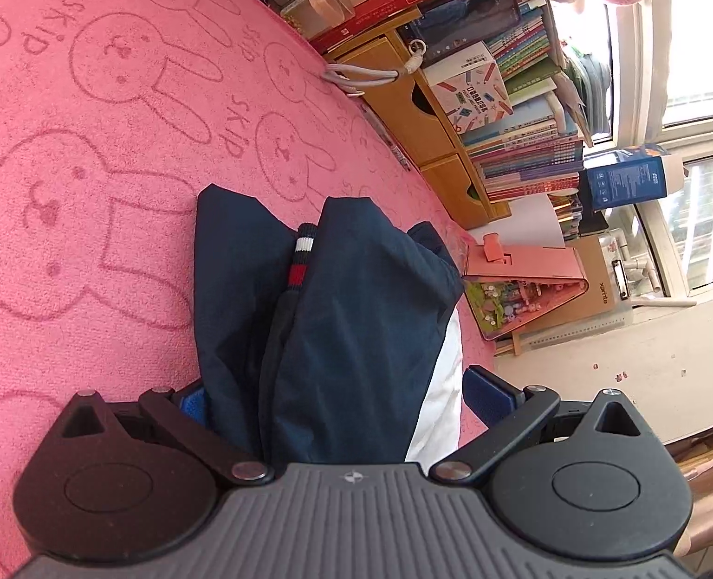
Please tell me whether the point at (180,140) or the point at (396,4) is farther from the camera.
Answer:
the point at (396,4)
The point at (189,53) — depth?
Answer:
approx. 6.3 inches
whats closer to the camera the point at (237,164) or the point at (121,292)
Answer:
the point at (121,292)
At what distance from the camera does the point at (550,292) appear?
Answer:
approx. 23.3 inches
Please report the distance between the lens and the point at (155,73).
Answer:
approx. 5.4 inches
